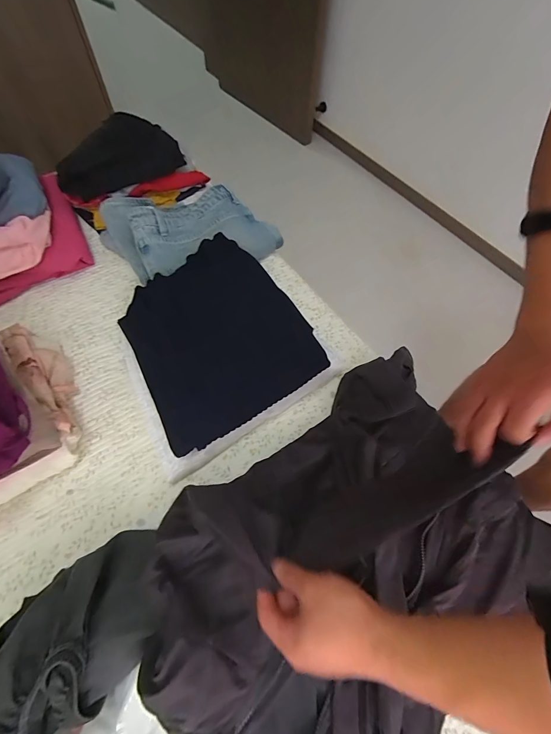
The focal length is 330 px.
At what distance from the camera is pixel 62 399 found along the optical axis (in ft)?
1.65

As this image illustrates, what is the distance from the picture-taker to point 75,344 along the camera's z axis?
1.942 ft

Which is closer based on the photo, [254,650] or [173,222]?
[254,650]

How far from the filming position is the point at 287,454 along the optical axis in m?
0.49

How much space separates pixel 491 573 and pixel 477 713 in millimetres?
282

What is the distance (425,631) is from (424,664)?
2.0 centimetres

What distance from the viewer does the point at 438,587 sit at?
1.366 ft

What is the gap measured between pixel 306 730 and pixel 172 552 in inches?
8.46

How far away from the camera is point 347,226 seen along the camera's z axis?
1.66 meters

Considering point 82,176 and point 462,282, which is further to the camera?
point 462,282

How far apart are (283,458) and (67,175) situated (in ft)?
2.25

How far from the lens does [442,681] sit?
218mm

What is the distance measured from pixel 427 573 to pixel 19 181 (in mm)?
941

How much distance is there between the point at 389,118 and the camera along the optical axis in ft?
3.49

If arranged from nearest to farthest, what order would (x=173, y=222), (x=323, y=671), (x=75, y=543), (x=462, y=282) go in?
1. (x=323, y=671)
2. (x=75, y=543)
3. (x=173, y=222)
4. (x=462, y=282)

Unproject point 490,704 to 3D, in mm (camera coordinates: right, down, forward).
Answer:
(128, 201, 200)

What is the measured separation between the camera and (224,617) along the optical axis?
360 millimetres

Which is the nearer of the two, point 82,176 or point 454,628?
point 454,628

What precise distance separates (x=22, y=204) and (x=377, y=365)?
70.5cm

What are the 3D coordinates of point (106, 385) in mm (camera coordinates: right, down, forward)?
(-282, 29, 558)

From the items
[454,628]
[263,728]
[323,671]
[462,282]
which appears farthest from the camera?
[462,282]

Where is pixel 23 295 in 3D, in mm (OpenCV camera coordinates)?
(-480, -139, 635)

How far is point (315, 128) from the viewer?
1768 millimetres
